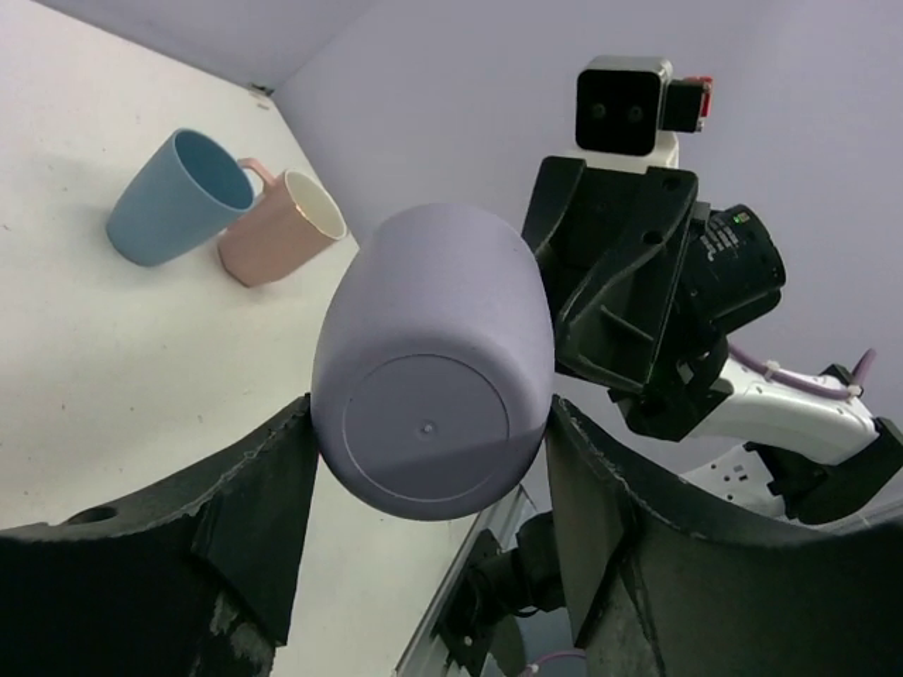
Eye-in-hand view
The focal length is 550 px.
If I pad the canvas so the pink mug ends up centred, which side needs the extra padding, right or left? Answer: left
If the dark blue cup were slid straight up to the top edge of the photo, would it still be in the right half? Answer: no
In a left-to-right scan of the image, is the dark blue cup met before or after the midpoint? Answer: before
